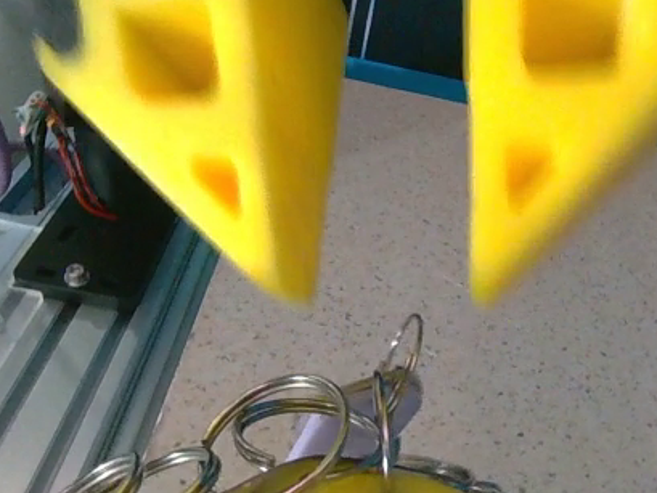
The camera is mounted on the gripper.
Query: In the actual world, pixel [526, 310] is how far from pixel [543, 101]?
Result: about 37 centimetres
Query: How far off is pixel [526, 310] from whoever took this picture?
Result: about 41 centimetres
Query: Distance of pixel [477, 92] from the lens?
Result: about 6 centimetres
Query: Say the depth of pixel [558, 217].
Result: about 6 centimetres
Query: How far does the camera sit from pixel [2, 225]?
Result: about 40 centimetres
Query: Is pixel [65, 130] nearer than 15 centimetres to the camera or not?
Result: no
